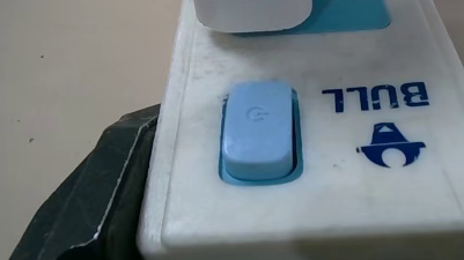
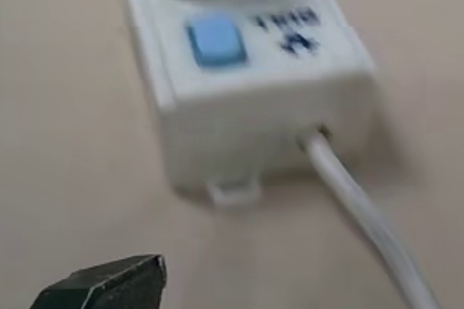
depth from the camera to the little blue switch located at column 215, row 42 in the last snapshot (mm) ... 172
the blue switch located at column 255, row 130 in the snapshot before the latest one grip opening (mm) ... 11
